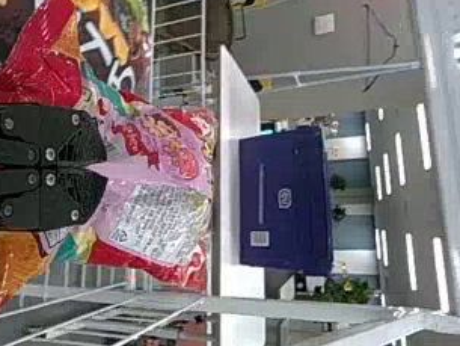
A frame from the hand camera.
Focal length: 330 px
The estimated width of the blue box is 32.1 centimeters.
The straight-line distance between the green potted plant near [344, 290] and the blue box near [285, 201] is 788.4 centimeters.
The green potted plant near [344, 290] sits 793.7 centimeters from the camera.
